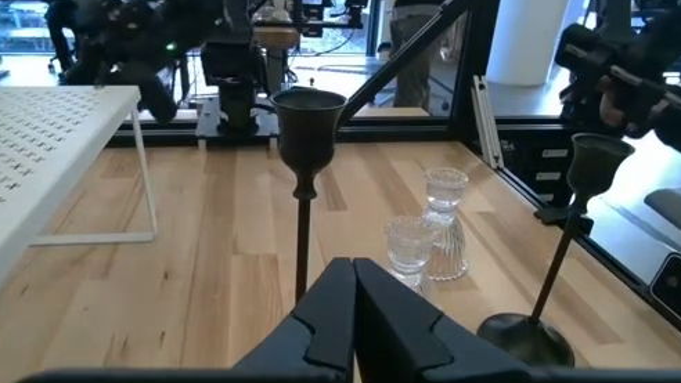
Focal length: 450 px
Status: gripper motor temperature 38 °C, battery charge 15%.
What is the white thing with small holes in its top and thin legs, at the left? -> A small rack or shelf
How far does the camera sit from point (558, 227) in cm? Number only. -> 53.2
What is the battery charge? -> 15%
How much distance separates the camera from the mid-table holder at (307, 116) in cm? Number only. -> 17.7
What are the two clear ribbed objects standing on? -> They are standing on the wooden tabletop.
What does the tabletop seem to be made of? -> Light-coloured wood
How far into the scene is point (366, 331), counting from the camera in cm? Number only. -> 8.6
